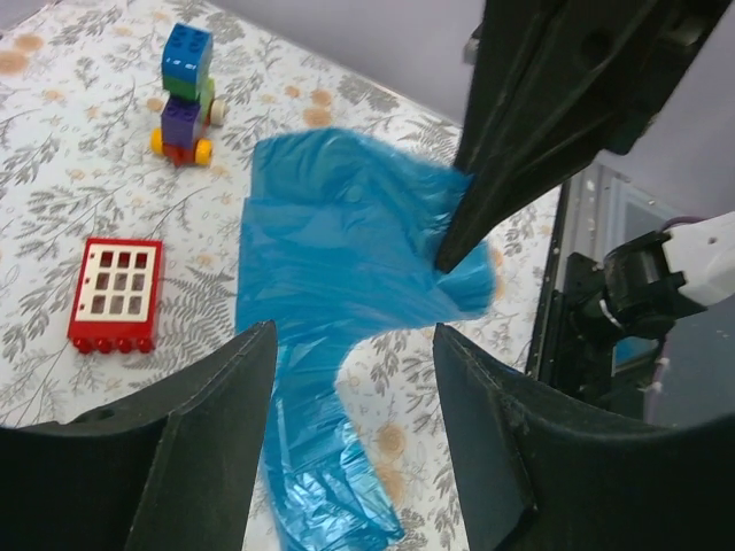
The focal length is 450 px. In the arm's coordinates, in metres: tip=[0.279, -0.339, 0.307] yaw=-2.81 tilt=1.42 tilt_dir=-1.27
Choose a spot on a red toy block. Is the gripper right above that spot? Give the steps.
Red toy block: at (113, 312)
Going straight down, the gripper lands at: (275, 463)
Gap right in the image ≈ -0.151 m
Gap up in the image ≈ 0.108 m
Image right, in the arm's axes = (cos(yaw), sin(yaw)) = (cos(-2.81), sin(-2.81)) = (-0.946, -0.326)
Image up, in the arm's axes = (-sin(yaw), cos(yaw)) = (0.326, -0.946)
Move = gap right * image right + gap up * image up = -0.151 * (-0.946, -0.326) + 0.108 * (0.326, -0.946) = (0.178, -0.053) m
Target = tip + move = (0.279, -0.339) + (0.178, -0.053) = (0.457, -0.392) m
Distance to move = sqrt(0.178^2 + (-0.053)^2) = 0.186 m
Lined up (within 0.02 m)? 0.186 >= 0.02, so no
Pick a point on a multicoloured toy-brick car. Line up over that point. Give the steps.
Multicoloured toy-brick car: at (192, 109)
Going straight down, the gripper lands at: (275, 463)
Gap right in the image ≈ -0.123 m
Gap up in the image ≈ 0.316 m
Image right, in the arm's axes = (cos(yaw), sin(yaw)) = (cos(-2.81), sin(-2.81)) = (-0.946, -0.326)
Image up, in the arm's axes = (-sin(yaw), cos(yaw)) = (0.326, -0.946)
Move = gap right * image right + gap up * image up = -0.123 * (-0.946, -0.326) + 0.316 * (0.326, -0.946) = (0.219, -0.259) m
Target = tip + move = (0.279, -0.339) + (0.219, -0.259) = (0.498, -0.598) m
Distance to move = sqrt(0.219^2 + (-0.259)^2) = 0.339 m
Lined up already (within 0.02 m)? 0.339 >= 0.02, so no
